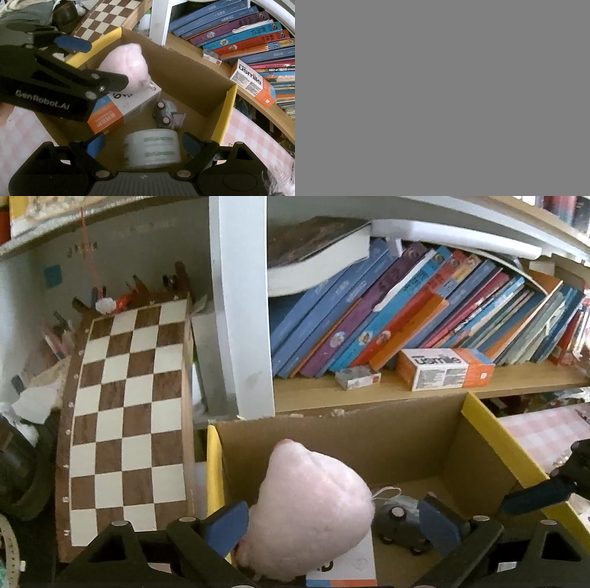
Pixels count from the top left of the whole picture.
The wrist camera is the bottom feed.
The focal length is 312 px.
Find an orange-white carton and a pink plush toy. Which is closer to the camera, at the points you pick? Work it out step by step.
Orange-white carton: pixel (446, 368), depth ≈ 40.7 cm
Pink plush toy: pixel (308, 514), depth ≈ 18.0 cm
Comparison: 18.0 < 40.7
Answer: pink plush toy
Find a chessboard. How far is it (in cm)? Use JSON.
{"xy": [125, 413], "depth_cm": 24.2}
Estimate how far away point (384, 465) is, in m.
0.30
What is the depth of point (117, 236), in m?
0.36
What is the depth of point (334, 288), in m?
0.36
